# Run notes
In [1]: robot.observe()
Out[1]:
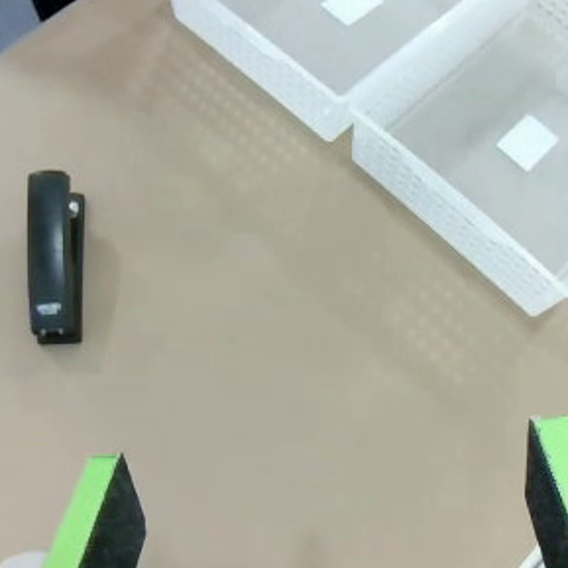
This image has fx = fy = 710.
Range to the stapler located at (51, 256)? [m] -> 0.470
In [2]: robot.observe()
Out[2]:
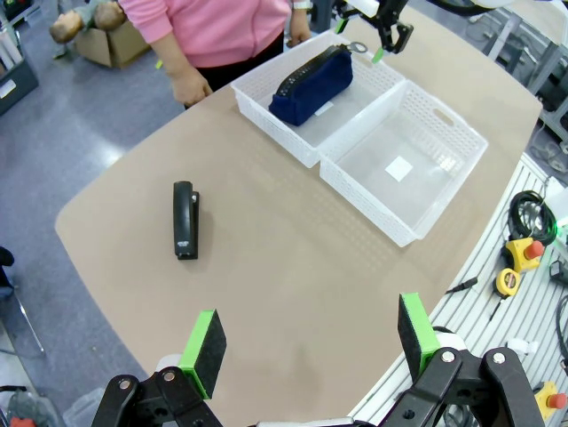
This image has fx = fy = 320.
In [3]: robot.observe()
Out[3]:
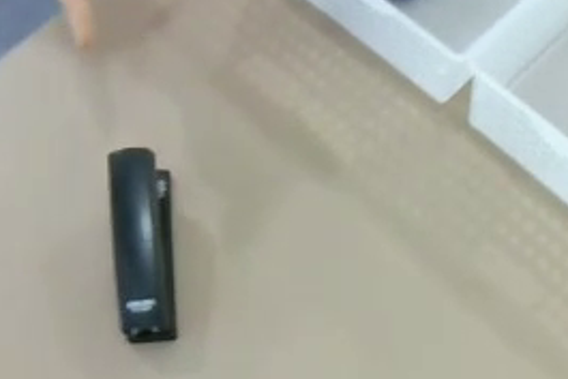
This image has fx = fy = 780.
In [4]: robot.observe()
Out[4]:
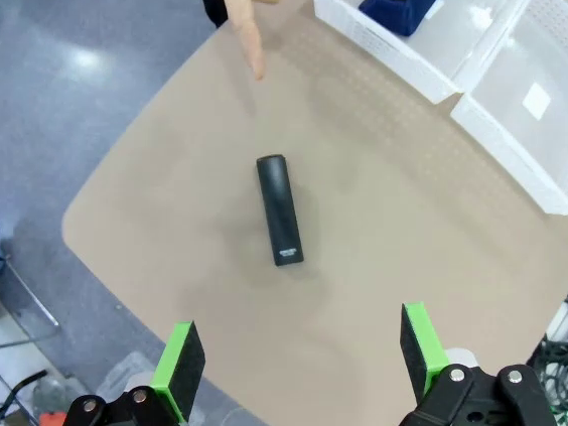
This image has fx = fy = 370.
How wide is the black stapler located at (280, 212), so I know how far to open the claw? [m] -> 0.028
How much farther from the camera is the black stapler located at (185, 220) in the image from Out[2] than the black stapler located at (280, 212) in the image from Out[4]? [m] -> 0.114
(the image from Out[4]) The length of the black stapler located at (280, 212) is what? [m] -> 0.111
